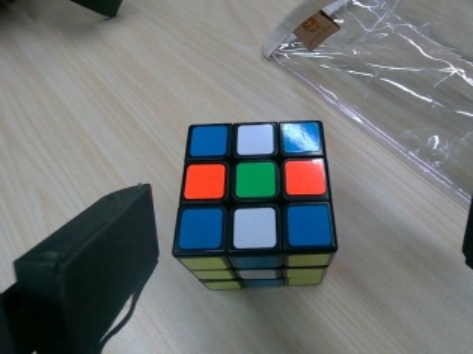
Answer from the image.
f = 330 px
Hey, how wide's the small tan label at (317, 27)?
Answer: ~18 mm
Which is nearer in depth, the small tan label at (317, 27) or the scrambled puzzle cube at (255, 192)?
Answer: the scrambled puzzle cube
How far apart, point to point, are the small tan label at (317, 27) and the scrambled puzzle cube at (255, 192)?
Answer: ~139 mm
